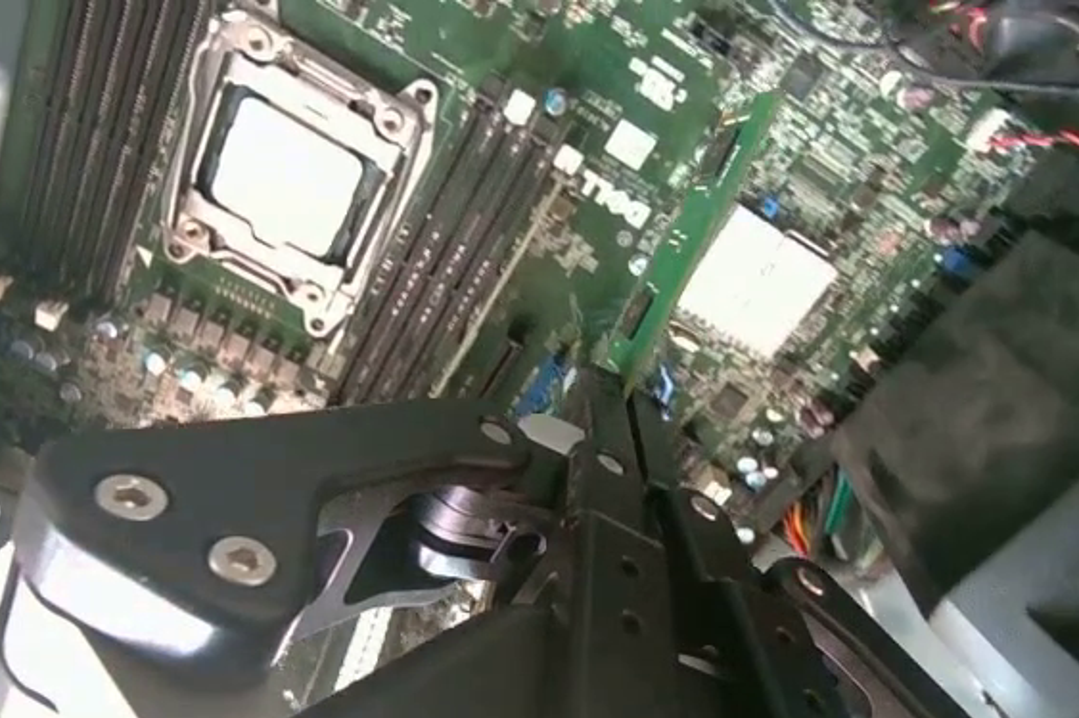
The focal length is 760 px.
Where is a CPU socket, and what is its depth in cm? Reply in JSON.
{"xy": [299, 161], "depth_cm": 25.4}
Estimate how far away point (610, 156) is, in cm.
25.7
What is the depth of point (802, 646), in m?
0.095
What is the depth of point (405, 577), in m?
0.109
